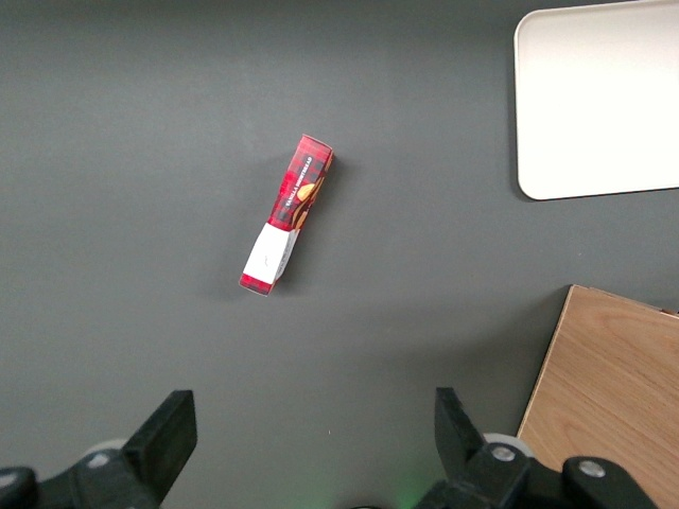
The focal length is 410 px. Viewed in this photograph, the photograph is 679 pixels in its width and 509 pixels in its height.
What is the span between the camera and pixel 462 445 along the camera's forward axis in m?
0.113

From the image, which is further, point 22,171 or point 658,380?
point 22,171

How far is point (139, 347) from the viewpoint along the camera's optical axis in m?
0.651

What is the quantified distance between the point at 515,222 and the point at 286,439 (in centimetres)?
50.5

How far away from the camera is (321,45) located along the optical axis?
587 mm

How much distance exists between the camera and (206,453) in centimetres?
68.0

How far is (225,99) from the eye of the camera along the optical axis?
0.597 metres

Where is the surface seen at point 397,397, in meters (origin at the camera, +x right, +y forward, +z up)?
(0.089, 0.669, -0.223)

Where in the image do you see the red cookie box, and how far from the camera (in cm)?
(286, 226), 52.2 cm

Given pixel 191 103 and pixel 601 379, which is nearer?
pixel 601 379

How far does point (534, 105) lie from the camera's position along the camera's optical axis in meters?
0.603

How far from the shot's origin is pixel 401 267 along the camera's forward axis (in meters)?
0.637

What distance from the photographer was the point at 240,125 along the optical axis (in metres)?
0.602

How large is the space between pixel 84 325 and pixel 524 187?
2.347ft

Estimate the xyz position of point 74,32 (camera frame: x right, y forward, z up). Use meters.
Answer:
(-0.380, 0.581, 0.323)

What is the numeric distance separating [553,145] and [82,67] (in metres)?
0.698

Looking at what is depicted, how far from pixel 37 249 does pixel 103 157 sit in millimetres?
178
